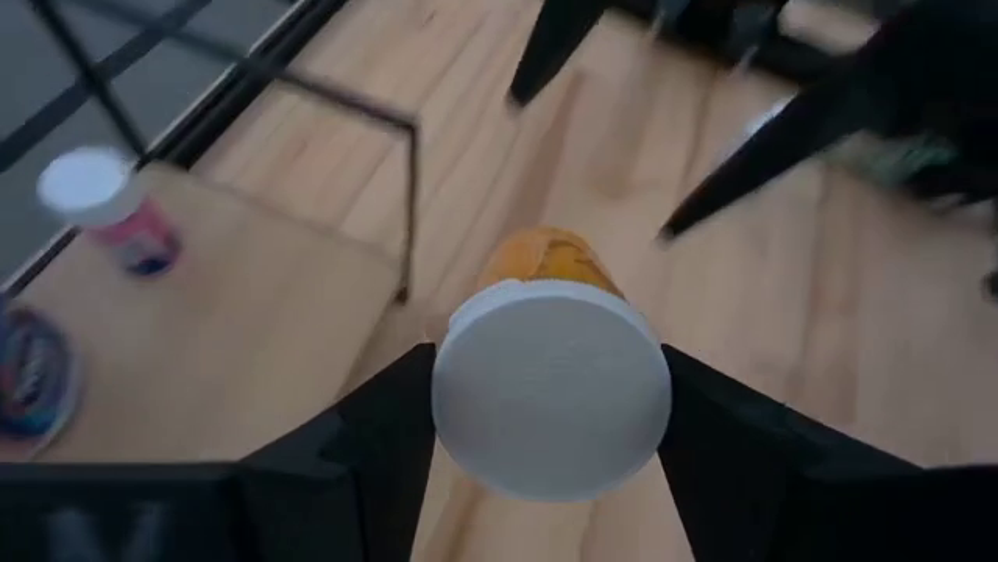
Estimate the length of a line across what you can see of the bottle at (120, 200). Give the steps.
Physical size ≈ 3.9 cm
Opposite edges: (92, 237), (136, 181)
Apparent size = √((136 − 92)² + (237 − 181)²) = 71 px
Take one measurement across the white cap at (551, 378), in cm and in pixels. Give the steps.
Physical size ≈ 4.3 cm
Opposite edges: (551, 280), (551, 500)
Apparent size = 500 − 280 = 220 px
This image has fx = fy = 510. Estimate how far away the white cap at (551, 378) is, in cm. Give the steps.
Distance from the camera = focal length × physical size ÷ apparent size = 510 × 4.3 ÷ 220 = 10.0 cm
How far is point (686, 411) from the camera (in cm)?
8.6
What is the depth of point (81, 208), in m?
0.246
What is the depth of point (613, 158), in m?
0.488
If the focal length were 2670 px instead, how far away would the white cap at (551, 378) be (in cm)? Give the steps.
Distance from the camera = focal length × physical size ÷ apparent size = 2670 × 4.3 ÷ 220 = 52.2 cm
